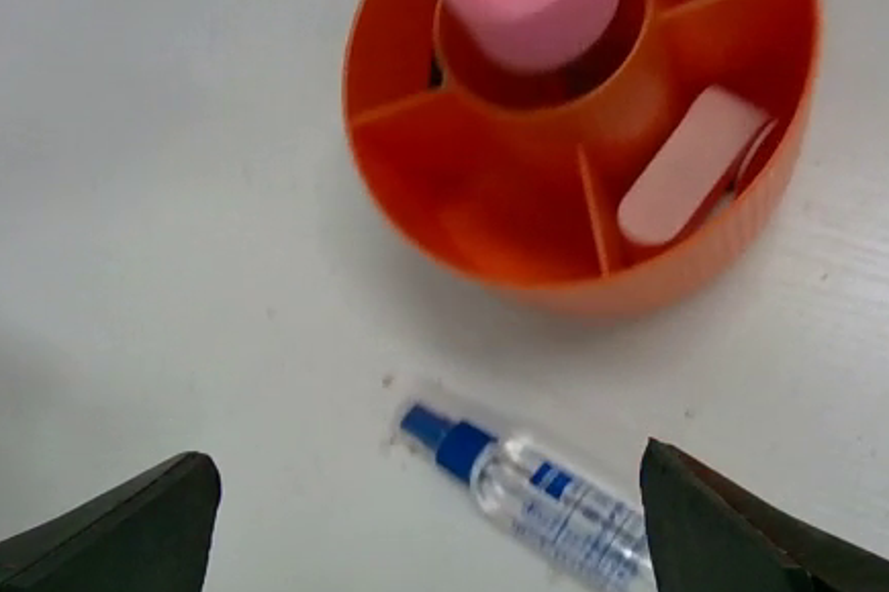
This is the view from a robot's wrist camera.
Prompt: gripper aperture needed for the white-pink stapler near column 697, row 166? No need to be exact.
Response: 23 mm

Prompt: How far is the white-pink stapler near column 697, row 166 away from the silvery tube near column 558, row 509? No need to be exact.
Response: 131 mm

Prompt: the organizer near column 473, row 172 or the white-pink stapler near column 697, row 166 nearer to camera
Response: the white-pink stapler

